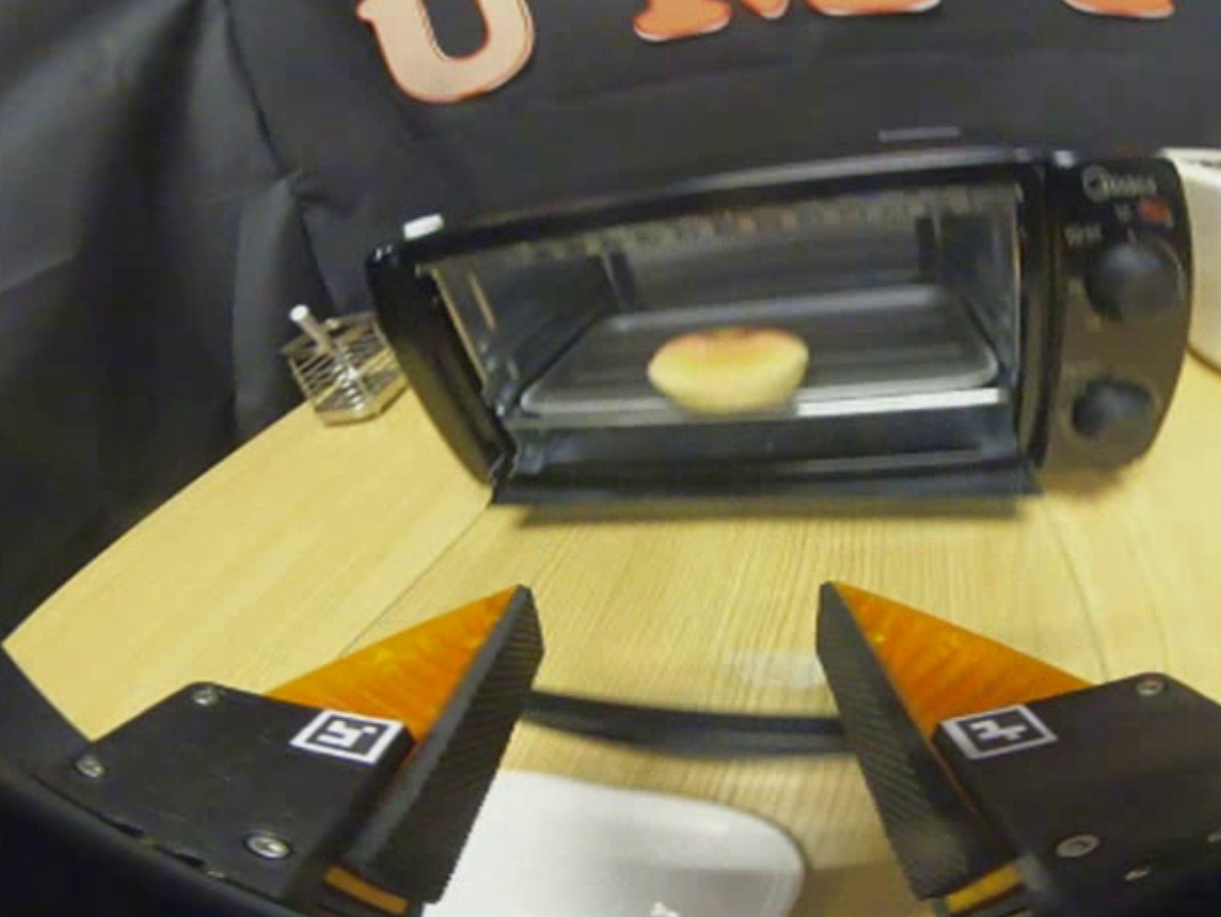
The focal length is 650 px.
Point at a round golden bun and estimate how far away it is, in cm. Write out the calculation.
Pixel: (730, 366)
Endpoints: (647, 373), (807, 373)
Size in pixels = 807 - 647 = 160 px
True size ~ 7.0 cm
Depth = focal length * true size / size in pixels = 650 * 7.0 / 160 = 28.4 cm
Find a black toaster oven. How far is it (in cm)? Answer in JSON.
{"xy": [785, 311], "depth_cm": 41.8}
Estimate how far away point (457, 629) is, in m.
0.12
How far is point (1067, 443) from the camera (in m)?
0.23
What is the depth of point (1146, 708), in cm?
6.6
